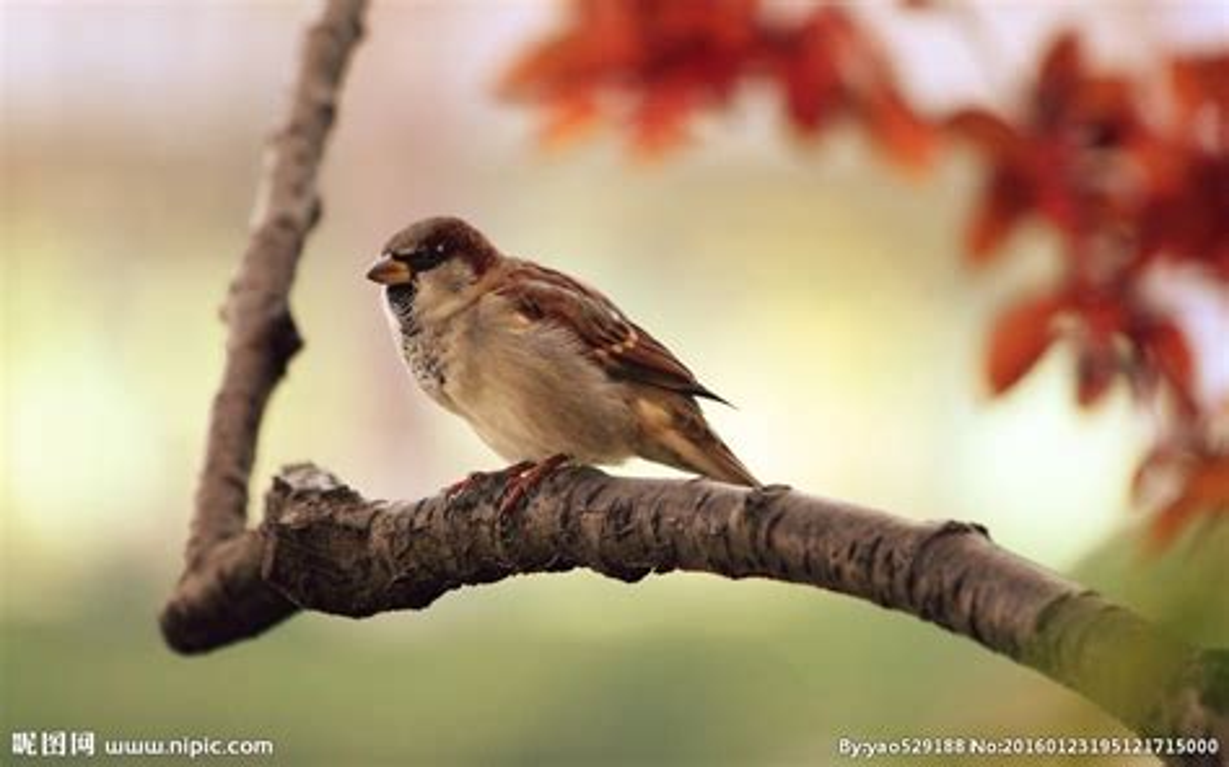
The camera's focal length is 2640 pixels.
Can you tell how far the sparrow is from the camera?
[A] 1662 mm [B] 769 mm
B
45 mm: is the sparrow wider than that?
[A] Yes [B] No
A
